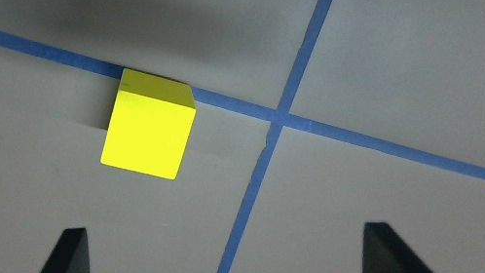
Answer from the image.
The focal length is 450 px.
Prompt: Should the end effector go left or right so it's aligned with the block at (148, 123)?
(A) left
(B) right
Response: A

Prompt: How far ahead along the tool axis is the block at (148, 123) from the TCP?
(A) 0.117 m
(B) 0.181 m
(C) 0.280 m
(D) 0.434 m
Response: A

